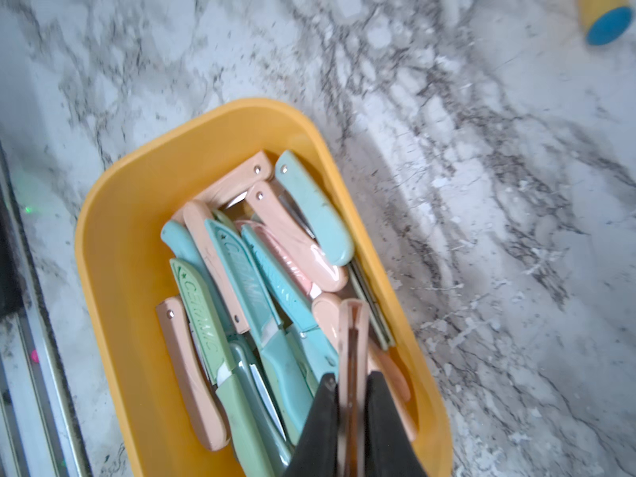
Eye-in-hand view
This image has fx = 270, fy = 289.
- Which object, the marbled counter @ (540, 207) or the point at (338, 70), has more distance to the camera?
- The point at (338, 70).
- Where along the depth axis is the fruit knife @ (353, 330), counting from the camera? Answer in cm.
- About 7.6 cm.
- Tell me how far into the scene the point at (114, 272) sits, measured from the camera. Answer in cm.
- About 18.7 cm.
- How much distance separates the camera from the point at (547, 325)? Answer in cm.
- About 18.0 cm.
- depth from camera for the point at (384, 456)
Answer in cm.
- About 5.9 cm.
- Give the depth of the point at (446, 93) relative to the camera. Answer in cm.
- About 21.4 cm.
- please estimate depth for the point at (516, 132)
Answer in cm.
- About 20.0 cm.
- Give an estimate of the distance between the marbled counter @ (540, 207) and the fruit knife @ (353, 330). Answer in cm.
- About 20.5 cm.
